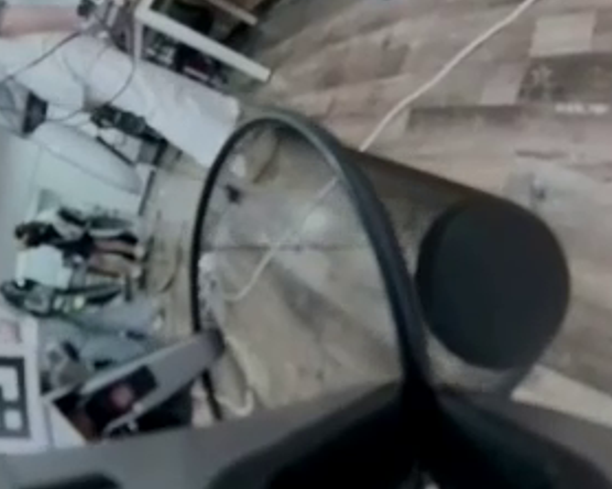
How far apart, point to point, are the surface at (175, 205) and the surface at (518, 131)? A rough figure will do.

Estimated: 11 feet.

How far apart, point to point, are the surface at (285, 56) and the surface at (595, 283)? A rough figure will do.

Estimated: 6 feet.

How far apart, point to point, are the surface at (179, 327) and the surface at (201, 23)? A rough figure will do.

Estimated: 8 feet.

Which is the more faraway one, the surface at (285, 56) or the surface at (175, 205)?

The surface at (175, 205), by depth.

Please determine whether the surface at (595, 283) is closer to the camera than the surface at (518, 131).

Yep.

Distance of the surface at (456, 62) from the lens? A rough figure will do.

2 feet from the camera.

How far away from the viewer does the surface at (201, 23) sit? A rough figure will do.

About 9 feet.

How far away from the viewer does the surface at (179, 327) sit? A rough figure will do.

Roughly 7 feet.

